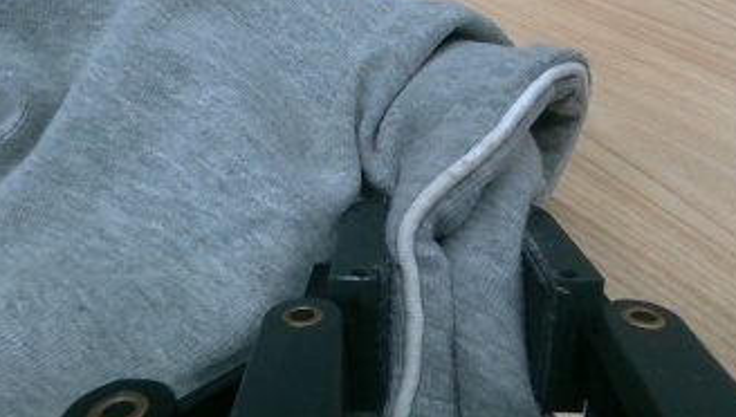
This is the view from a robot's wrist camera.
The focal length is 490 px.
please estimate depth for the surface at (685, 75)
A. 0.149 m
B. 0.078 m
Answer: A.
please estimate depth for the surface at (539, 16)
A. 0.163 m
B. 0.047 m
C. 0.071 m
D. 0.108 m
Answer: A.
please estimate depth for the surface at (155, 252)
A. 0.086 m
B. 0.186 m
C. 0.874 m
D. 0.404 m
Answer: A.
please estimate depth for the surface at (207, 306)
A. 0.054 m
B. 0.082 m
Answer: B.
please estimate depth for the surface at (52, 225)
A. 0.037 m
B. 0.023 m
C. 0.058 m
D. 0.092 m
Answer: D.
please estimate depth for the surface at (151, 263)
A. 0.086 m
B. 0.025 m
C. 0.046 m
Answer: A.
